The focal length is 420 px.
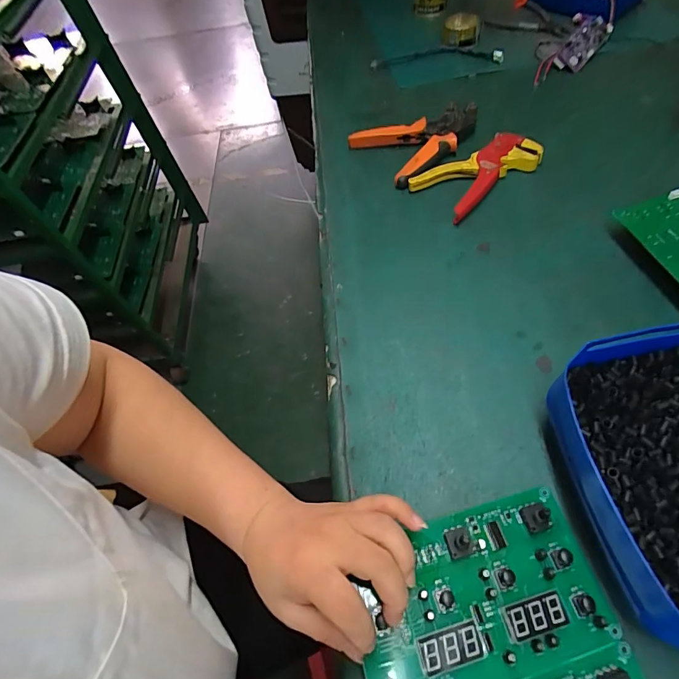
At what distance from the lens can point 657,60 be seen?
655 millimetres

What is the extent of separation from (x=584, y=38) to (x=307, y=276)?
1.01 m

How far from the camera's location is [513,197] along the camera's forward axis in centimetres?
51.1

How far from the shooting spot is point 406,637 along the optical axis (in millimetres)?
265

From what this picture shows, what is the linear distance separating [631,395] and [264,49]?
4.484 ft

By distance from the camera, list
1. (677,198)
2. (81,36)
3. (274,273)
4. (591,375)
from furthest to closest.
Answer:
(274,273) > (81,36) > (677,198) > (591,375)

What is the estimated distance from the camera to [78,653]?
0.17m

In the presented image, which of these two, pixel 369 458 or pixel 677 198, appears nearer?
pixel 369 458

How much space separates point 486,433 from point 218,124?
2.32 metres

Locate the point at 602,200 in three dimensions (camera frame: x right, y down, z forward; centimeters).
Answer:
(33.0, -17.3, 49.9)

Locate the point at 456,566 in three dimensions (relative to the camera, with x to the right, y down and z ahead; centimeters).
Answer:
(8.3, 15.8, 28.5)

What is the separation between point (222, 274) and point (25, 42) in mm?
758

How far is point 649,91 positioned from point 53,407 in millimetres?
864

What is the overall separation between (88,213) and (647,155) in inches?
47.17

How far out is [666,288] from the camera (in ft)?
1.32

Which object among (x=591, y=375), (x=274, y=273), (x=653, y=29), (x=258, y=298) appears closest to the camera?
(x=591, y=375)

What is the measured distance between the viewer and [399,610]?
246 millimetres

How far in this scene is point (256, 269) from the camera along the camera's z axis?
1607 millimetres

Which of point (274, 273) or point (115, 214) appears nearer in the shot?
point (115, 214)

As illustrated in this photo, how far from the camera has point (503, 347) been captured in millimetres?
398

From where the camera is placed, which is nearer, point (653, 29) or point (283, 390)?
point (653, 29)

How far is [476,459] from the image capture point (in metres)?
0.34

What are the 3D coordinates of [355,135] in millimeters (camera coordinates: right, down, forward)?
(25, -286, 588)
